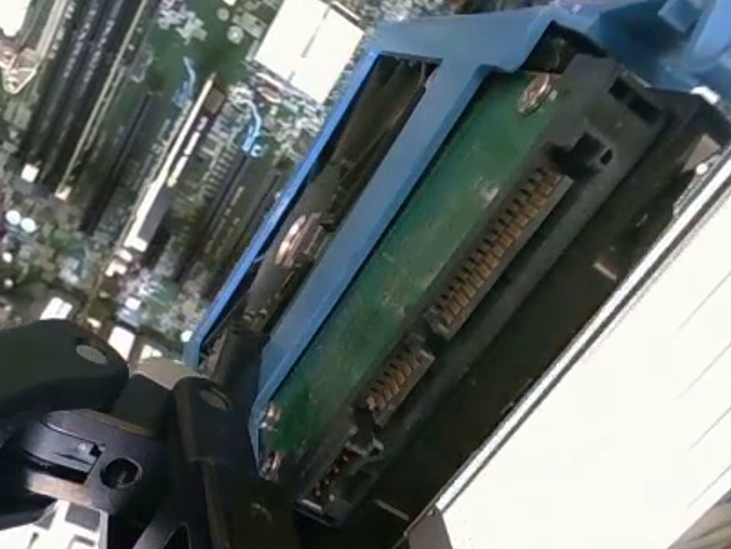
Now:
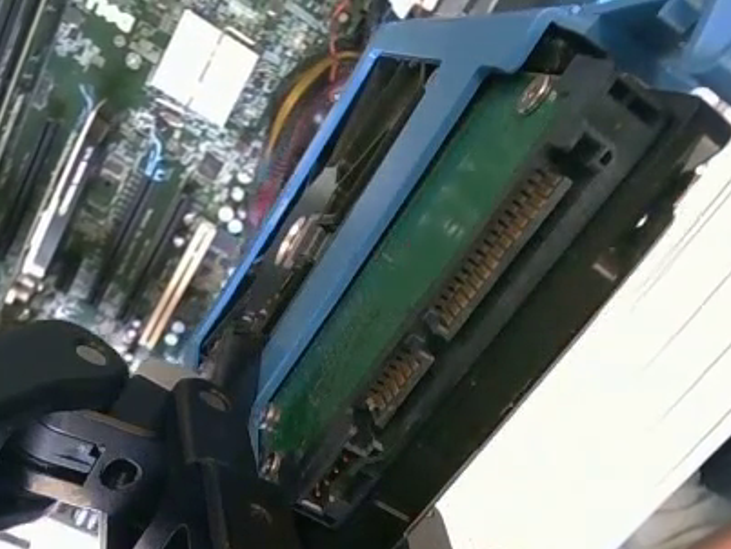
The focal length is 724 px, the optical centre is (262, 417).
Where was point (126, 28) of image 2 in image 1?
[230, 1]
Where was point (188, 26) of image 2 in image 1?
[295, 0]
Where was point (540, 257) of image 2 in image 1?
moved
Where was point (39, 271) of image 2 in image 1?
[141, 245]
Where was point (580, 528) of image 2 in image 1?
[643, 517]
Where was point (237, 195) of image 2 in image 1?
hidden
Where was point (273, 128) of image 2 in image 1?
hidden
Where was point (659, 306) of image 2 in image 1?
out of view
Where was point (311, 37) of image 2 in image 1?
[415, 13]
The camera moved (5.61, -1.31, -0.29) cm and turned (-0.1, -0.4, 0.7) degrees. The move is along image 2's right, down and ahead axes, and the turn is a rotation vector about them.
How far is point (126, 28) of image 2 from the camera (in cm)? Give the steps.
Match in image 1: (230, 1)
Lens distortion: small
With the camera's turn undone = (230, 1) rotated by (0.1, 0.4, -0.7) degrees = (230, 0)
Disparity in x = 230 − 126 = 104 px
Pixels from centre = 230 − 262 = -32 px
Depth = (focal length × move right − pixels from centre × move ahead) ÷ disparity = (724 × 5.61 − (-32) × (-0.29)) ÷ 104 = (4061.64 − 9.28) ÷ 104 = 4052.36 ÷ 104 = 39.0 cm
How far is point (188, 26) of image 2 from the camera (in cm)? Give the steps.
Match in image 1: (295, 0)
Lens distortion: small
With the camera's turn undone = (295, 0) rotated by (0.1, 0.4, -0.7) degrees = (295, -2)
Disparity in x = 295 − 188 = 107 px
Pixels from centre = 295 − 262 = 33 px
Depth = (focal length × move right − pixels from centre × move ahead) ÷ disparity = (724 × 5.61 − 33 × (-0.29)) ÷ 107 = (4061.64 − (-9.57)) ÷ 107 = 4071.21 ÷ 107 = 38.0 cm
